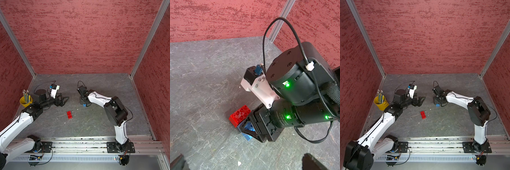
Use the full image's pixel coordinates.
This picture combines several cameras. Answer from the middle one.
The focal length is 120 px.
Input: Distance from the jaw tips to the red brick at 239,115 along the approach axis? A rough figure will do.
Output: 21 cm
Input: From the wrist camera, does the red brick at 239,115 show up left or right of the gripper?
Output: left
